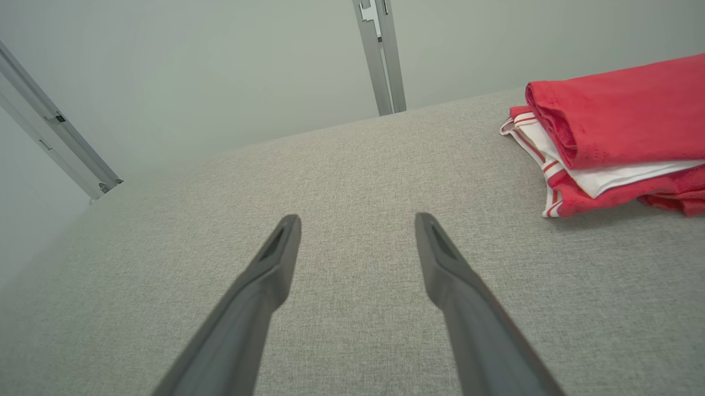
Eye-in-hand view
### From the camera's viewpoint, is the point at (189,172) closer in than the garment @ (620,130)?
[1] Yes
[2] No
[2]

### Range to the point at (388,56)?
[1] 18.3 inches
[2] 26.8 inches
[2]

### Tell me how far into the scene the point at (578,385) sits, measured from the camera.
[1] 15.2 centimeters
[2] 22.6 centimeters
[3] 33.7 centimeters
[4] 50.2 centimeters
[1]

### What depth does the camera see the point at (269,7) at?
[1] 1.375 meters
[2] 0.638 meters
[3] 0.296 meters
[2]

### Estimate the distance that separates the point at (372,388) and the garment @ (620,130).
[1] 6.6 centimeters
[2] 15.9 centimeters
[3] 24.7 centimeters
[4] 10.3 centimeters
[3]

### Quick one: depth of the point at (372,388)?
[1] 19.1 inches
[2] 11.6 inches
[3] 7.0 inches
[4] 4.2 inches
[3]

